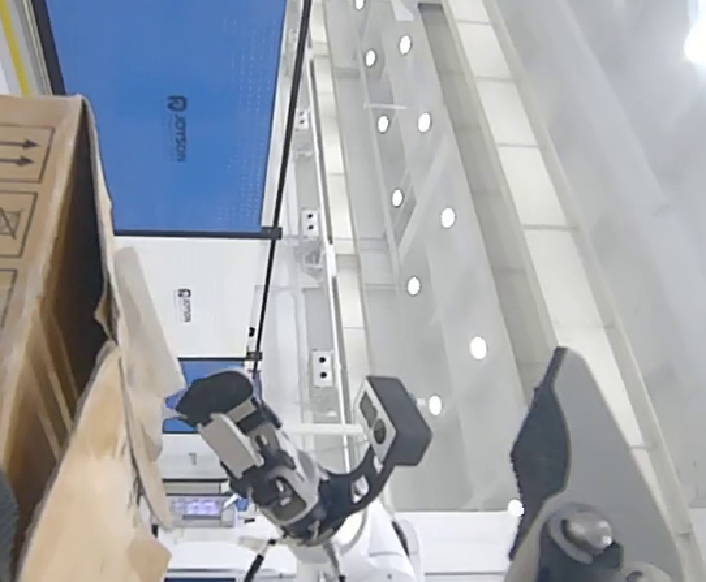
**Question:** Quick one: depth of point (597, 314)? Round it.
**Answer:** I'd say 568 centimeters.

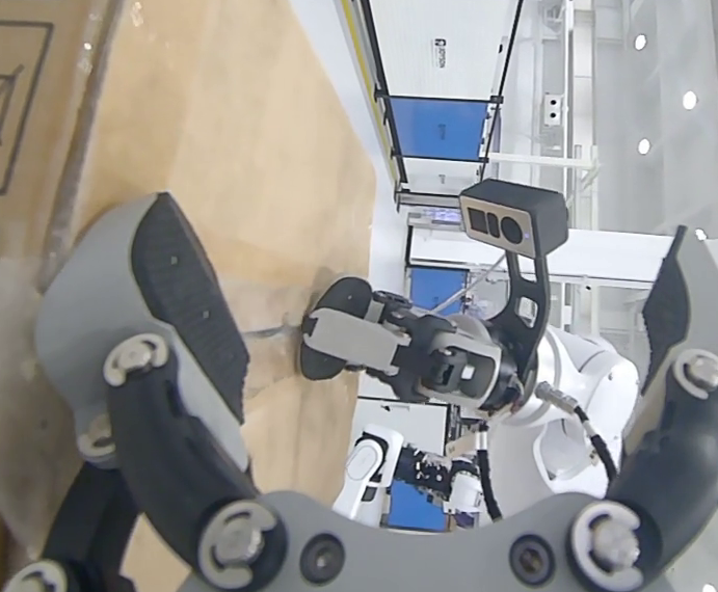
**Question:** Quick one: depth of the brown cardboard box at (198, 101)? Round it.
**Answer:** I'd say 13 centimeters.

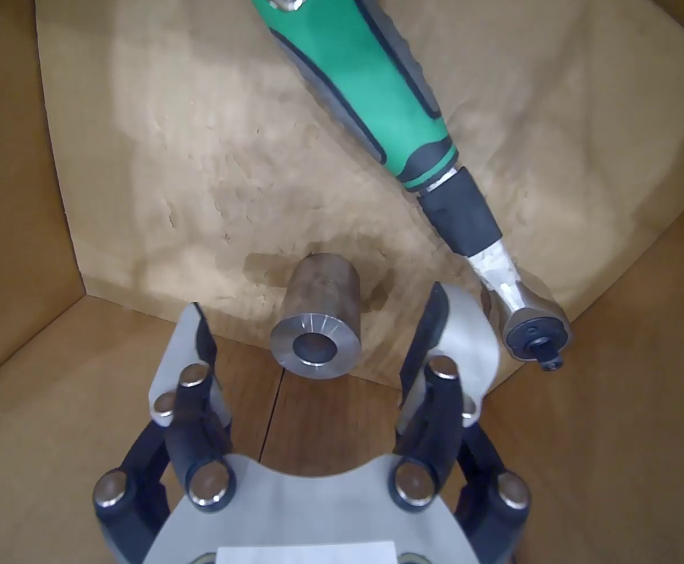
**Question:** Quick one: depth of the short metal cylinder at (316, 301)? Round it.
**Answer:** I'd say 12 centimeters.

